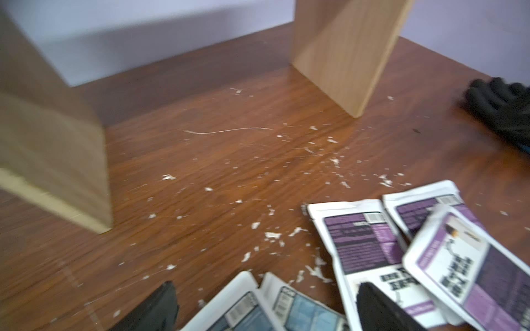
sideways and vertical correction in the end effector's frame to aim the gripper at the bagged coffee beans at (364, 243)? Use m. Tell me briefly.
It's 0.11 m to the right and 0.06 m down.

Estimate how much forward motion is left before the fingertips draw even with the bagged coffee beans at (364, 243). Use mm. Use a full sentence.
The remaining forward travel before the fingers are even with the bagged coffee beans at (364, 243) is 86 mm.

